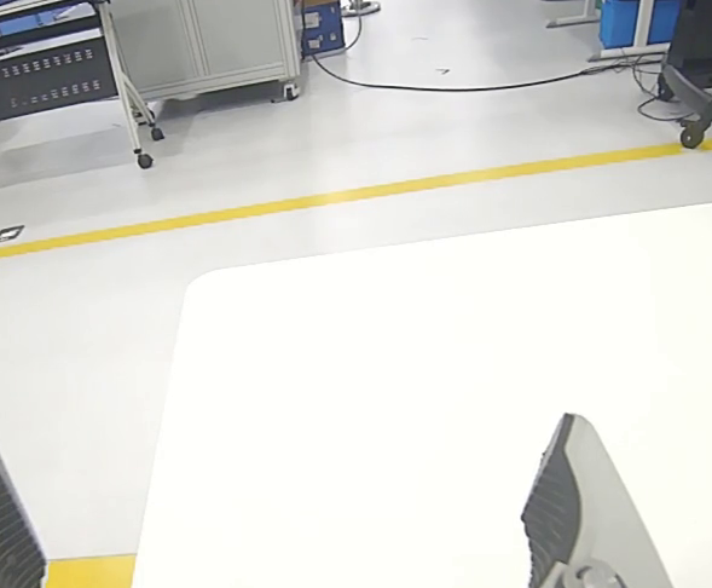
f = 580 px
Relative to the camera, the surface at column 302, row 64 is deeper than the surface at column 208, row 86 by 0.6 m.
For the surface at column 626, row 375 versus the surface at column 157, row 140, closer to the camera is the surface at column 626, row 375.
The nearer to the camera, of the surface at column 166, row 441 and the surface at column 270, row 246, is the surface at column 166, row 441.
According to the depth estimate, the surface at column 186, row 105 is 3.5 m from the camera.
